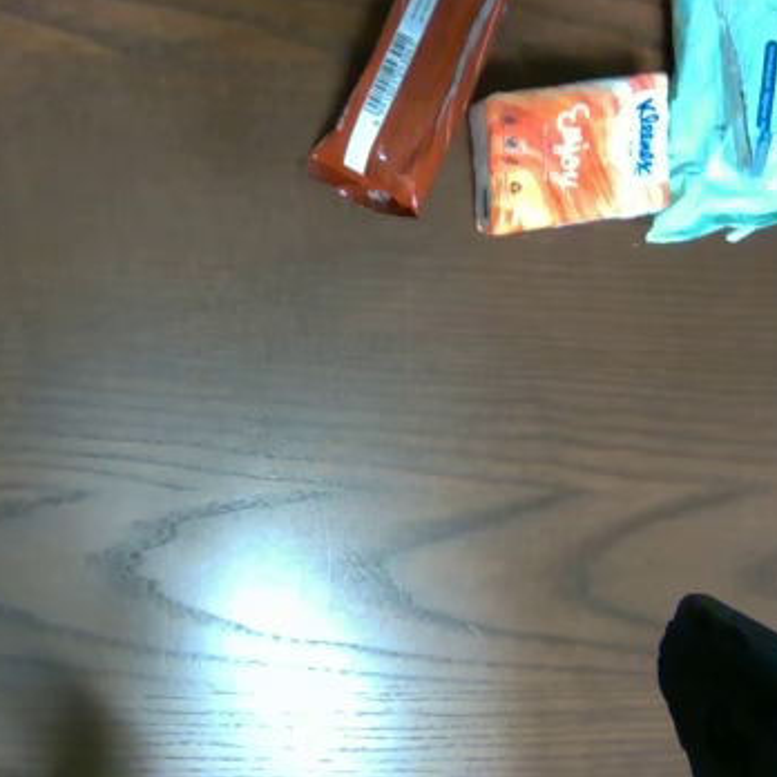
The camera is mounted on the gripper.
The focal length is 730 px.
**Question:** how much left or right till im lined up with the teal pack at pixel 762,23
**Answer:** Just about 16 cm to the right.

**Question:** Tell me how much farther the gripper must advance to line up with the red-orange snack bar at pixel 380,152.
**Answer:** 22 cm forward.

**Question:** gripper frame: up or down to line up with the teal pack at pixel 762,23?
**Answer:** Move the gripper up.

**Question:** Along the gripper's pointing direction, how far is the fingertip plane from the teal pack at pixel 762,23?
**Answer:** That'd be 22 cm.

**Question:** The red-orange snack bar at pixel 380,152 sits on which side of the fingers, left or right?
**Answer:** Right!

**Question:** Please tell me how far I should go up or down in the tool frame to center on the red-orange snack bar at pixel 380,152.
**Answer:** Move 3 cm up.

